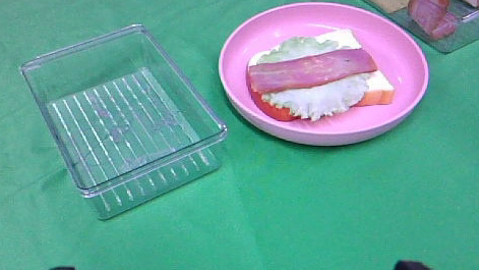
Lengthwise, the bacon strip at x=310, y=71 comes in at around 5.0 inches.
